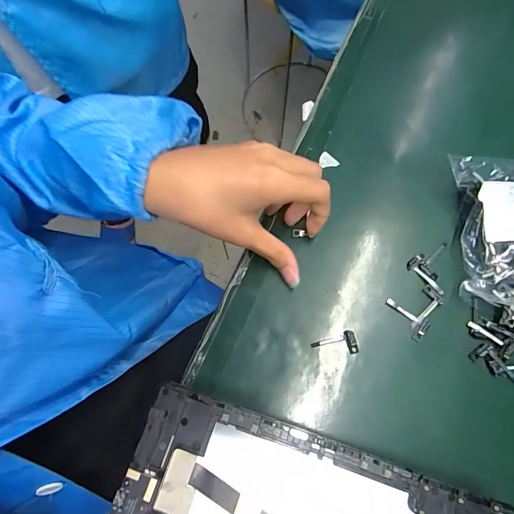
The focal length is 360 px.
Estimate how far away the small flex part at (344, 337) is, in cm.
27.8
